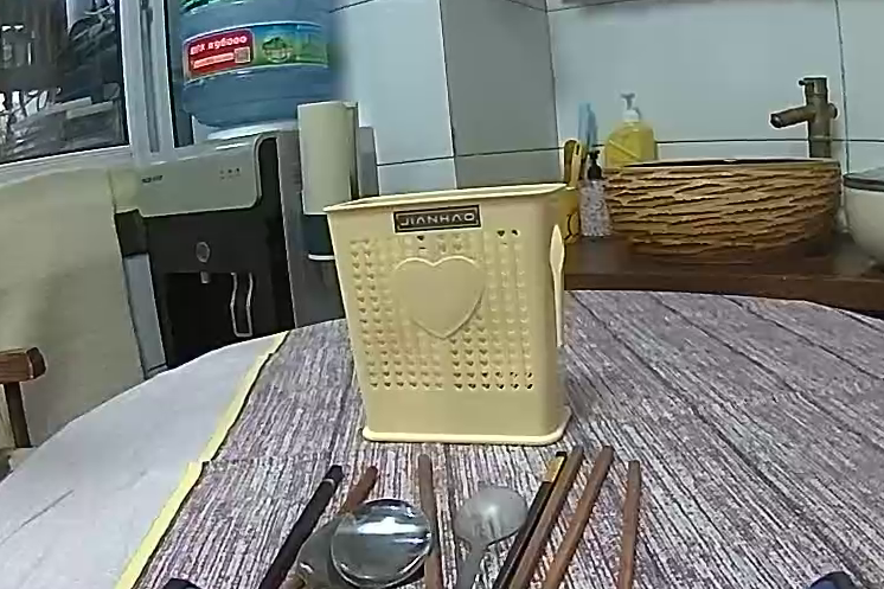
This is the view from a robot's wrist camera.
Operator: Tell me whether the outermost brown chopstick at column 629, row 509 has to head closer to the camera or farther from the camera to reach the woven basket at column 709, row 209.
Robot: farther
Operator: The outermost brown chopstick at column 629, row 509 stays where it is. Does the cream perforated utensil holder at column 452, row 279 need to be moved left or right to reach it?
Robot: right
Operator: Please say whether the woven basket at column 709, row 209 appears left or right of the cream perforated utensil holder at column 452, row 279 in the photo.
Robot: right
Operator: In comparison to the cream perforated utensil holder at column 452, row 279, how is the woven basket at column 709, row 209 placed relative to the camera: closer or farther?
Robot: farther
